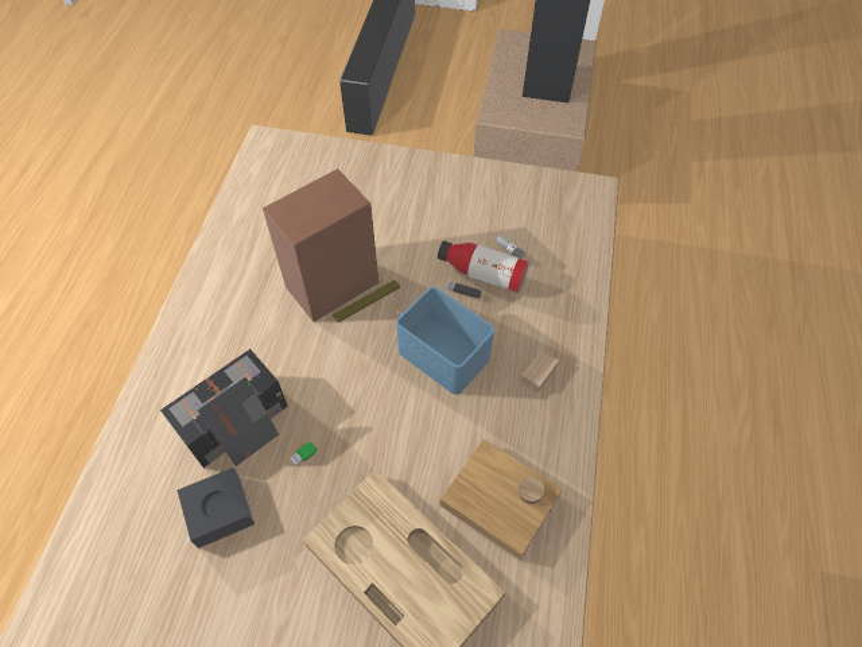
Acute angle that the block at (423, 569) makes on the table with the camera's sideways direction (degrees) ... 43
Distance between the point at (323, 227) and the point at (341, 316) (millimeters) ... 178
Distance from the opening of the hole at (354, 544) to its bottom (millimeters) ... 9
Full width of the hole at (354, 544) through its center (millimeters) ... 46
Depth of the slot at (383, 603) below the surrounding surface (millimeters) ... 21
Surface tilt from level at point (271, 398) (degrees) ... 90
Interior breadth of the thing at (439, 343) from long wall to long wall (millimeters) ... 77
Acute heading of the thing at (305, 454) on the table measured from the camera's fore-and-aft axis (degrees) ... 49
